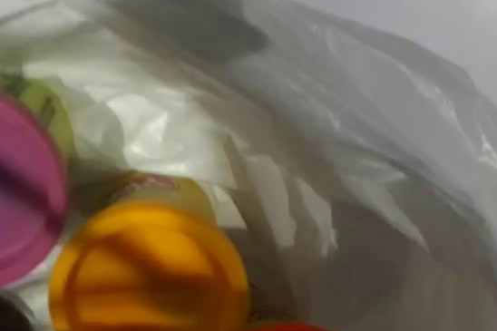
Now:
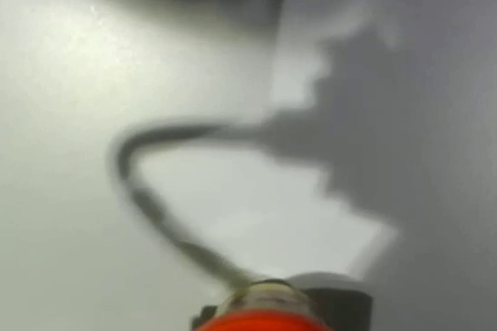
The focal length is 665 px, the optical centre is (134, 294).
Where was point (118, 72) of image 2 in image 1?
out of view
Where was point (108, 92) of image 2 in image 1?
out of view
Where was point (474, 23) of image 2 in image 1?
out of view
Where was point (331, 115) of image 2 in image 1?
out of view
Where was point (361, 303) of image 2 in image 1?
out of view
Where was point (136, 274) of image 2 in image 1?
out of view
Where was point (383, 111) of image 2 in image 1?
out of view
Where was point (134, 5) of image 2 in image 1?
out of view
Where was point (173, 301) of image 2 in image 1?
out of view
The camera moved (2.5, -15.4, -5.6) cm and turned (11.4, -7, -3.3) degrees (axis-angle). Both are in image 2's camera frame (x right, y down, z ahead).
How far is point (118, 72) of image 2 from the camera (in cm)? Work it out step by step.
Match in image 1: out of view, so can't triangulate
Estimated depth ~ 19.6 cm
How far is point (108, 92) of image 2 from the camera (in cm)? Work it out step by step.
Match in image 1: out of view, so can't triangulate
Estimated depth ~ 19.8 cm
